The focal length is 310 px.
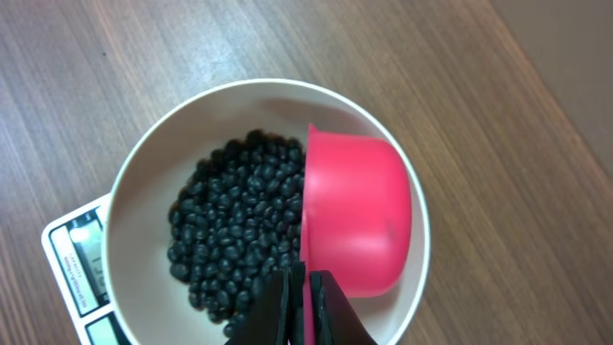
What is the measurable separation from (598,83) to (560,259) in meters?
0.197

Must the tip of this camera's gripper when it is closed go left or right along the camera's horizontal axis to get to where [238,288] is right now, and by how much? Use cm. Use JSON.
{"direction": "left", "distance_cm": 4.1}

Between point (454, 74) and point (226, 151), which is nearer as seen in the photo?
point (226, 151)

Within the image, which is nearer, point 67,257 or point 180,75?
point 67,257

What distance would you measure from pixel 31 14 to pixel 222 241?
10.94 inches

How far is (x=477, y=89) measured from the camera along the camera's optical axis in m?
0.312

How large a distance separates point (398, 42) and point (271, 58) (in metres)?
0.131

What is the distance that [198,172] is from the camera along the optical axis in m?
0.208

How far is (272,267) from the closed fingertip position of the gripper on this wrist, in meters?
0.110

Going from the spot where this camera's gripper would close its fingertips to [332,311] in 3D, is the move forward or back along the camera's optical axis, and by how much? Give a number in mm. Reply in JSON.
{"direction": "back", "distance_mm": 27}

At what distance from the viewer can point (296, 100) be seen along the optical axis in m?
0.190

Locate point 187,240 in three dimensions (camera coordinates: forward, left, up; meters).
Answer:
(0.193, 0.072, -0.042)

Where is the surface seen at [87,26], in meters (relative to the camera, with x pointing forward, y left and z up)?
(0.279, 0.196, 0.132)

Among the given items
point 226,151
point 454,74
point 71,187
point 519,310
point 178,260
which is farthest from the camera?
point 454,74

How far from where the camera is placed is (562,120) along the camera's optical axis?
1.038 ft

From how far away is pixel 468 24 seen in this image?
1.075 ft

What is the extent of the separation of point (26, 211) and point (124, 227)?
0.149 m

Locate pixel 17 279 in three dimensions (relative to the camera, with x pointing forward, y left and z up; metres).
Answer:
(0.233, 0.216, -0.081)

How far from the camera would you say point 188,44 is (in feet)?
0.941

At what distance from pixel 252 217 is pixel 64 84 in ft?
0.696

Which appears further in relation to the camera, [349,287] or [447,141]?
[447,141]

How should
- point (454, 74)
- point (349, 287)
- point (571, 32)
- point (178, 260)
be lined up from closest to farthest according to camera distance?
point (349, 287)
point (178, 260)
point (454, 74)
point (571, 32)

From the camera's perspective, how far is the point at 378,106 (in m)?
0.296

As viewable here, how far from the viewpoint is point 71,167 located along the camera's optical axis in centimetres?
25.3

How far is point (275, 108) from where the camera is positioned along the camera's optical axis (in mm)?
198

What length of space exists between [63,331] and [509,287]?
366mm

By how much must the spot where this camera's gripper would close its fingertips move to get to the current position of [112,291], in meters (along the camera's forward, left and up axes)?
(0.050, 0.090, -0.022)
